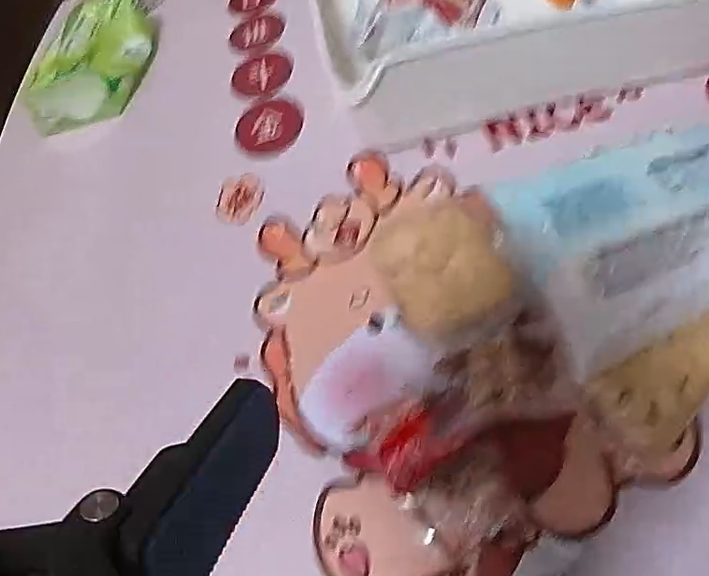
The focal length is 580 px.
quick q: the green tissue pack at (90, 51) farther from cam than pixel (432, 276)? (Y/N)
Y.
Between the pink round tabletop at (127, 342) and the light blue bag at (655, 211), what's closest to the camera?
light blue bag
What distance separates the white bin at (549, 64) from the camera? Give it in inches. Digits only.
13.1
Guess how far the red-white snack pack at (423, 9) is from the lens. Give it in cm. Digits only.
38.2
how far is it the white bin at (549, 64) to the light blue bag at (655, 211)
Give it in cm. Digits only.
13.3
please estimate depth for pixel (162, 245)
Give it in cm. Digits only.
38.6
